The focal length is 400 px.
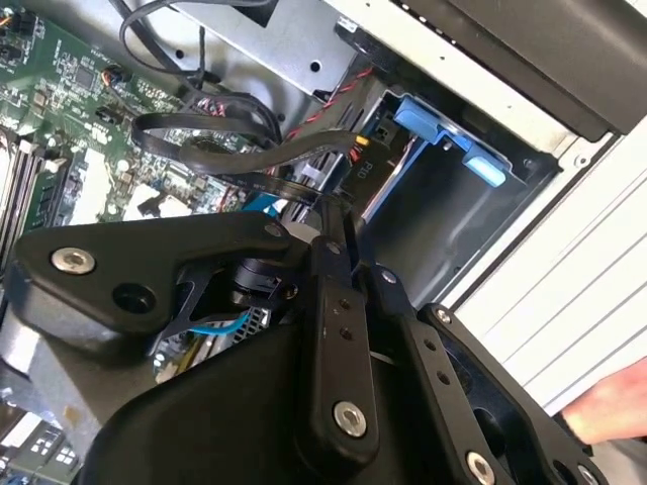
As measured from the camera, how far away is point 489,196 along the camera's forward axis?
17.8 cm

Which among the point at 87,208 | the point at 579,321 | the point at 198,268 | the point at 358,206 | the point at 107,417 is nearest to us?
the point at 107,417

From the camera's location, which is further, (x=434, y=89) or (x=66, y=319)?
(x=434, y=89)

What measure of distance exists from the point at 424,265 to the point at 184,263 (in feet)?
0.48

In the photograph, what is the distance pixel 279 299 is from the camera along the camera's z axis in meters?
0.11

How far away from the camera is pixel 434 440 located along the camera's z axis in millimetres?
71

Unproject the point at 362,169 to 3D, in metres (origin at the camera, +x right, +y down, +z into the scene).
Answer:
(0.016, -0.029, 0.160)

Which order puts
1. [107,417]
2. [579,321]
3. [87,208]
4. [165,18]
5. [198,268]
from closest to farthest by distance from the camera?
[107,417] < [198,268] < [165,18] < [87,208] < [579,321]

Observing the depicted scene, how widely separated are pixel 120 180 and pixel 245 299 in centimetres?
25.3

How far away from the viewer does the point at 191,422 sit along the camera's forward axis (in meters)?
0.06

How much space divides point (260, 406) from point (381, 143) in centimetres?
11.1

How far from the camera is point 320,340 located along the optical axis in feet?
0.26

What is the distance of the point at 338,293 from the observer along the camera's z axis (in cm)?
9.7

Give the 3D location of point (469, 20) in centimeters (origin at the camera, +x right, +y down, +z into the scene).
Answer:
(4.5, -6.7, 12.1)

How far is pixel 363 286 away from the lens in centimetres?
12.3

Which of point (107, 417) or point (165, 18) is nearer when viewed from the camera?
point (107, 417)

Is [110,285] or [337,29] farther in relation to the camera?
[337,29]

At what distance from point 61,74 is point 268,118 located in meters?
0.15

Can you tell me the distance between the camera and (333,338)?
0.267ft

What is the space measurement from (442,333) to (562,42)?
0.10 metres

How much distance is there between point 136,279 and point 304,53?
0.15 metres

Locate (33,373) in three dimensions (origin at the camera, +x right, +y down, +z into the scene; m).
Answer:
(-0.050, 0.023, 0.069)

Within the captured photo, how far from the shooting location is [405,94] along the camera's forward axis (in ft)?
0.48
